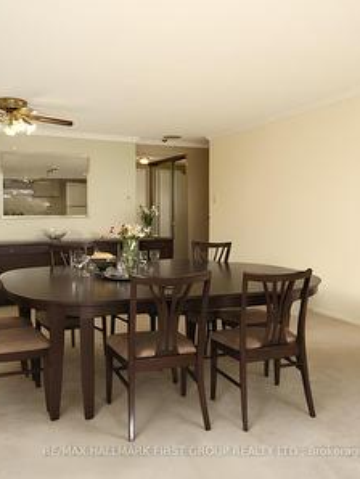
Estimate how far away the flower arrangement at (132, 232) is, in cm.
327.2
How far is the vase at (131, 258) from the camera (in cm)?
328.7
